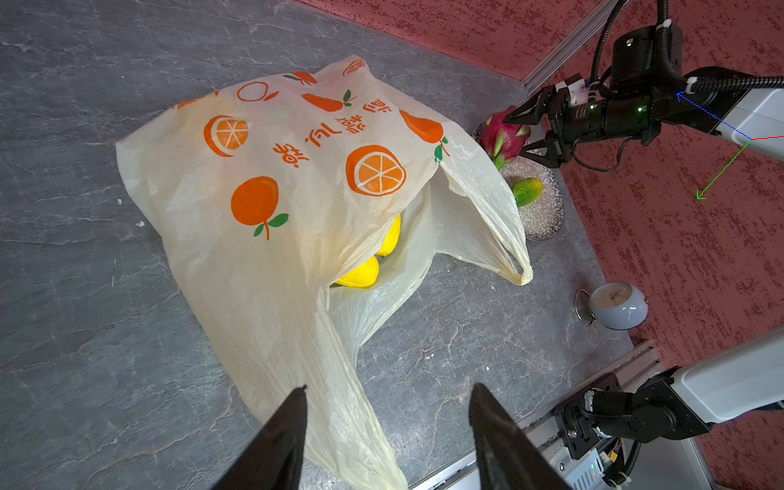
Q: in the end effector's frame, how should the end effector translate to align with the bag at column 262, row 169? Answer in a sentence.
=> Correction is 4.2 inches to the left and 1.4 inches up.
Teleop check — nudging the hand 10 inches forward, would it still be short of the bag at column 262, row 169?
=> No.
